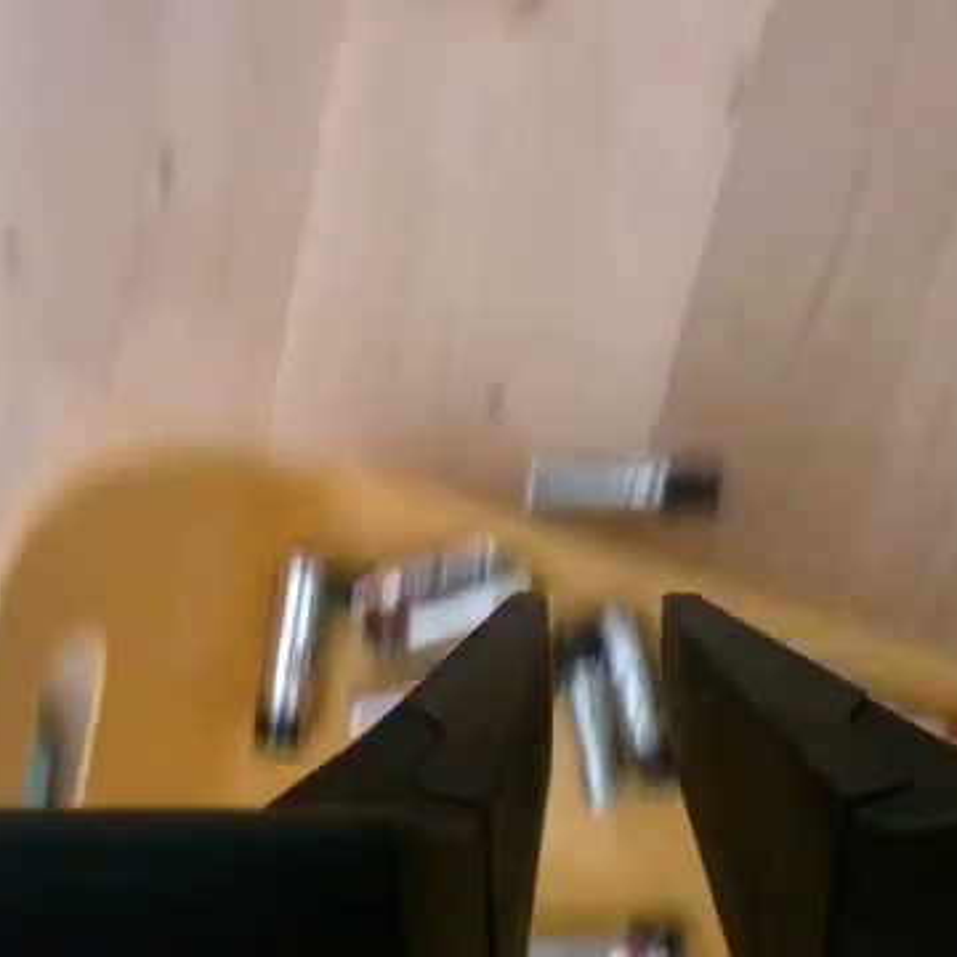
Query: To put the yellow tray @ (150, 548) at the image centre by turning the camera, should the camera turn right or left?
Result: left
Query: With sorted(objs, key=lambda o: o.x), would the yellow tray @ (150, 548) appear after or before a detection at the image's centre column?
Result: before
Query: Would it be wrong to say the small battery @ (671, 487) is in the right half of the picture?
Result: no
